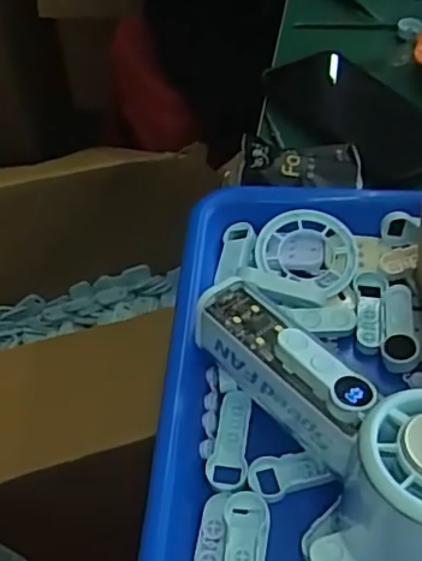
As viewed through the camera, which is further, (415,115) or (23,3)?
(23,3)

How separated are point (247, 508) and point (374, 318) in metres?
0.12

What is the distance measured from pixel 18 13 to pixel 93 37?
14.8 centimetres

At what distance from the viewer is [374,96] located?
473 millimetres

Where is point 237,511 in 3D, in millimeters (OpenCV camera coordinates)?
(12, 102, 296)

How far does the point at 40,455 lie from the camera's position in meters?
0.51

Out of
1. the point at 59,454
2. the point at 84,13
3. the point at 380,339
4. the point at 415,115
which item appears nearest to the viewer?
the point at 380,339

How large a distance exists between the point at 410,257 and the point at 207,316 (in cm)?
13.1

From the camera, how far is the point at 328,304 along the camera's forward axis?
35.1cm

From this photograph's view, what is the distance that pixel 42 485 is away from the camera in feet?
1.68

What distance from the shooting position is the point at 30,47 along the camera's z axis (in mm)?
1256

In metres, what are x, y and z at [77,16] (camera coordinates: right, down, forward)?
(-0.231, -0.458, 1.166)

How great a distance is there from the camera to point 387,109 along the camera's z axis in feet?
1.55

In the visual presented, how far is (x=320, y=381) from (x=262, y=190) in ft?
0.50

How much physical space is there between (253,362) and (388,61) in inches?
11.77

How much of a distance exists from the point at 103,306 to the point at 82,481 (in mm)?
372

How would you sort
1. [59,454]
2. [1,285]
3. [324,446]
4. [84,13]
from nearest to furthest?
1. [324,446]
2. [59,454]
3. [1,285]
4. [84,13]

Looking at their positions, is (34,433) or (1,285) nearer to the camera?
(34,433)

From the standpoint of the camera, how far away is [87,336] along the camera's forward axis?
24.73 inches

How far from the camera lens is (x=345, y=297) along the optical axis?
0.36m

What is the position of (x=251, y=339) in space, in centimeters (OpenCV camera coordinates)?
(1.8, 2.6, 29.5)

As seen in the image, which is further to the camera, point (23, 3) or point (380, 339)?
point (23, 3)

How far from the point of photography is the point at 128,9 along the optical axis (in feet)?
3.62
